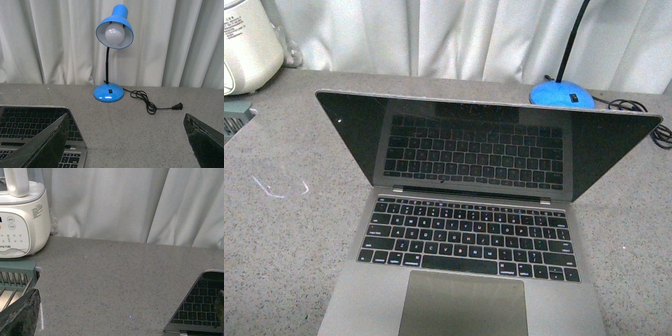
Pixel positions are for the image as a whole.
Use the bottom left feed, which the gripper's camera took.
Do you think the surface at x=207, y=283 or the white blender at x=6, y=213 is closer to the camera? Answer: The surface at x=207, y=283 is closer to the camera.
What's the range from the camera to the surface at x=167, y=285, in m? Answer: That's 0.547 m.
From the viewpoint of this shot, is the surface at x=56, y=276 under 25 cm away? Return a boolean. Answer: False
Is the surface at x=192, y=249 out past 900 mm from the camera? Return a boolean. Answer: False
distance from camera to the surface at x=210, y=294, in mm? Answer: It's about 295 mm away.
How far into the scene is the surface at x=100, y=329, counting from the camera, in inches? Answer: Looks like 16.3 in.
